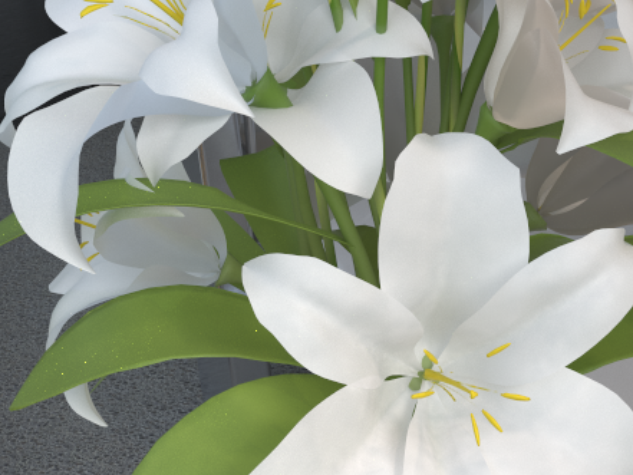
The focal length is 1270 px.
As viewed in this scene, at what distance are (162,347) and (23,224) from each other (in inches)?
5.1

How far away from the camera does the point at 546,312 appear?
58cm

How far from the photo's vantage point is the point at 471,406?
0.62 metres

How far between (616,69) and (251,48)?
192 mm

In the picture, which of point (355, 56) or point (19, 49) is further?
point (19, 49)

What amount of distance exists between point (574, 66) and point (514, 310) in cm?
14

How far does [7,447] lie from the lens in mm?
2247

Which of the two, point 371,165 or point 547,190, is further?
point 547,190

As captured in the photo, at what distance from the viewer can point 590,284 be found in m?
0.57

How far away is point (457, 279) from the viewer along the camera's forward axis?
0.60 meters

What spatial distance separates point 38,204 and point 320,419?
0.15 m

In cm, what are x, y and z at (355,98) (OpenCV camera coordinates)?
(2, -6, 59)

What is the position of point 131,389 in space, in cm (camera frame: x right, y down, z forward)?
(-34, 27, 238)

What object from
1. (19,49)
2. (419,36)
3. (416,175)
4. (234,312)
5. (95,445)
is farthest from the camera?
(19,49)

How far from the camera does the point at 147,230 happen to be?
0.70 metres

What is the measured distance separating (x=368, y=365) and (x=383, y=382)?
0.04m

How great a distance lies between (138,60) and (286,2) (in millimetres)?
92

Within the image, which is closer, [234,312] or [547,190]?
[234,312]

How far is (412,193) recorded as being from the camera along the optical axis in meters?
0.57

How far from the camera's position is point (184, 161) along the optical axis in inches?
75.1

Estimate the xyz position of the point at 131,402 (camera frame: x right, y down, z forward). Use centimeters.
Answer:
(-33, 29, 234)

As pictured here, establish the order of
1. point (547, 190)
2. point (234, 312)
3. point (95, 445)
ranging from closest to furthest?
1. point (234, 312)
2. point (547, 190)
3. point (95, 445)

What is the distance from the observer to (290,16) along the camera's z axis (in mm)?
649
